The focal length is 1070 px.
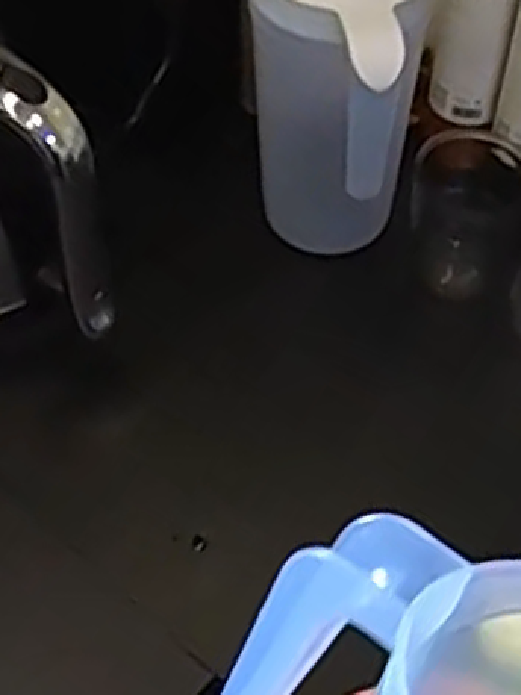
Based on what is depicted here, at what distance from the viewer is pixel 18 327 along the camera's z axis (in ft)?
2.60

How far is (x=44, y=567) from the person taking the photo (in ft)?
2.37

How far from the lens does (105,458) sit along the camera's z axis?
0.77 metres

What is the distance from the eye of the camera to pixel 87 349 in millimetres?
801

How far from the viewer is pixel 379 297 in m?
0.85

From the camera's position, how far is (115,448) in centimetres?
77.1

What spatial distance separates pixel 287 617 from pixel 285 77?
20.83 inches

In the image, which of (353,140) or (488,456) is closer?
(353,140)

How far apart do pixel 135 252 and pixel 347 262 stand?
6.87 inches

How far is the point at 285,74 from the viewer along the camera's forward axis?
29.96 inches

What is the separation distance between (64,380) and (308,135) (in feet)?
0.83

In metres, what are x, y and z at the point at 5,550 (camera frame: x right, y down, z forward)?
(-0.171, 0.137, 0.729)

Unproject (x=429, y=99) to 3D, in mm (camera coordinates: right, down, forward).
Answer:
(141, -207, 902)

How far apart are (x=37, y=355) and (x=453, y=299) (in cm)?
32.5

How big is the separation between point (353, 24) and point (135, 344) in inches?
11.49

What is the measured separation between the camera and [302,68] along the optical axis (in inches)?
29.92

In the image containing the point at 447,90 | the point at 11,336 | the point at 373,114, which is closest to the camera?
the point at 373,114

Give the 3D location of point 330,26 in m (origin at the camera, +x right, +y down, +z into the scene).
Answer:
(0.044, -0.197, 0.672)

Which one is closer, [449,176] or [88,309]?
[88,309]

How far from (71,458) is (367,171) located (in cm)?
28.6

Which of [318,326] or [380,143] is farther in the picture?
[318,326]

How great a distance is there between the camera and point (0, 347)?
789 mm

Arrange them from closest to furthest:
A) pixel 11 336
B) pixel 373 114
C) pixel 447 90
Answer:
1. pixel 373 114
2. pixel 11 336
3. pixel 447 90
